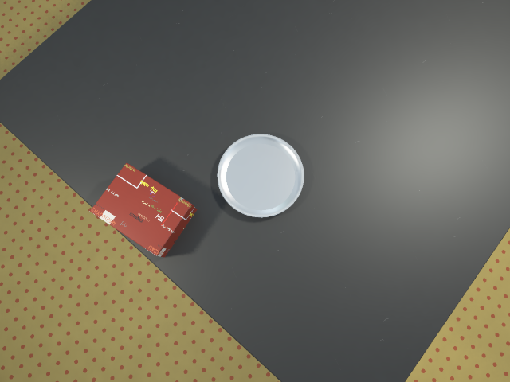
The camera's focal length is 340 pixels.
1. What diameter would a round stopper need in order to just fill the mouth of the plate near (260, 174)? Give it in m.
0.155 meters
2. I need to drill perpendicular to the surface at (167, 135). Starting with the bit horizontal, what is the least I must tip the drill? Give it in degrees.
90°
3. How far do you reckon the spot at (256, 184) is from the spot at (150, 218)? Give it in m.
0.196 meters
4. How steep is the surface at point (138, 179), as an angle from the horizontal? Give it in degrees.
0°
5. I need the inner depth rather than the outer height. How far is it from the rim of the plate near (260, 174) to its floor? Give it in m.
0.012 meters
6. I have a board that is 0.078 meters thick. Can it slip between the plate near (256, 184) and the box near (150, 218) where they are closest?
no
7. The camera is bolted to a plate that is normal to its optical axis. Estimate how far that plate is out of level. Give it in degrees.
13°
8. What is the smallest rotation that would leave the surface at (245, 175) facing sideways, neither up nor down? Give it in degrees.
90°
